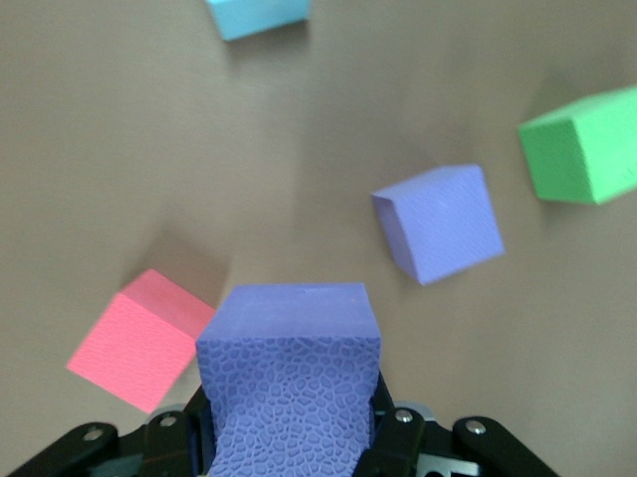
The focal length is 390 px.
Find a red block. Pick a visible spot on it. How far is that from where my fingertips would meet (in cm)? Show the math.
Where the fingertips would meet: at (295, 380), depth ≈ 16.4 cm
Red block: at (137, 348), depth ≈ 23.9 cm
Forward = object depth − fingertip depth = 23.9 − 16.4 = 7.5 cm
Right of the fingertips ≈ -10.4 cm
Down from the fingertips ≈ 0.8 cm
Total distance = √(forward² + right² + down²) = √(7.5² + (-10.4)² + 0.8²) = 12.8 cm
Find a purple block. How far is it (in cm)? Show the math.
Position in the image: (289, 353)
Edge pixels: (202, 380), (376, 380)
Span in pixels = 376 − 202 = 174 px
True span ≈ 5.7 cm
Distance from the camera = focal length × true span / span in pixels = 390 × 5.7 / 174 = 12.8 cm
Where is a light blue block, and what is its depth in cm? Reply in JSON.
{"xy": [240, 19], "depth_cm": 24.1}
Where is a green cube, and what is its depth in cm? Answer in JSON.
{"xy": [580, 146], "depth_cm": 24.7}
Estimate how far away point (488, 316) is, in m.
0.326
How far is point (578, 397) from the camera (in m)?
0.351
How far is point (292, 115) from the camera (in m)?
0.280
